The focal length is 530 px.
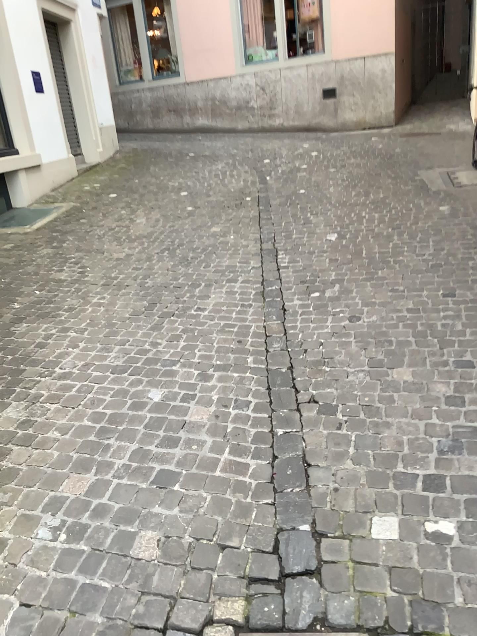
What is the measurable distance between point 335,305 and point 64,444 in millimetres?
1856

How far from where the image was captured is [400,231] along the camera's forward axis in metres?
4.48

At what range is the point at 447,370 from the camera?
2.56m

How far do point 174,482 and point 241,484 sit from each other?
0.27 metres

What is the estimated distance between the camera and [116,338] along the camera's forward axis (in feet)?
10.5

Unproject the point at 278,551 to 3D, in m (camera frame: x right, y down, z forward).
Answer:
(0.14, 0.81, 1.77)

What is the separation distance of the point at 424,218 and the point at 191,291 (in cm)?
226

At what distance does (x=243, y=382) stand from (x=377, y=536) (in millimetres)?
1101

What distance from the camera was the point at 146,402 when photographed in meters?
2.59

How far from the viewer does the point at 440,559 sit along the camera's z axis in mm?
1647

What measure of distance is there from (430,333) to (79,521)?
79.0 inches

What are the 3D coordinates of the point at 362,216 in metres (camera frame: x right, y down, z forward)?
(1.18, -0.90, 4.98)

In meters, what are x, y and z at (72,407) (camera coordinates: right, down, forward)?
(-0.81, 0.47, 2.59)

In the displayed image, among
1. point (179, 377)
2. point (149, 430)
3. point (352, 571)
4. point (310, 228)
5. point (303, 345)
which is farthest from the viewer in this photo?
point (310, 228)

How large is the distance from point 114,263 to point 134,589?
10.4 ft

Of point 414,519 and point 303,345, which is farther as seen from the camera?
point 303,345

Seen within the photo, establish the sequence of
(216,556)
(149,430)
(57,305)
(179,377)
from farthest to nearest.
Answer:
(57,305), (179,377), (149,430), (216,556)

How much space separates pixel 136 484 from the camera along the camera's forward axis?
2.09m

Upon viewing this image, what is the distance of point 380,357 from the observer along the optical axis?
9.03 ft

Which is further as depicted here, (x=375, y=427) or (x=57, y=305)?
(x=57, y=305)

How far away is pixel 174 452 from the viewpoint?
2.25 m

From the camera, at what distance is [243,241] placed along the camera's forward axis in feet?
15.6
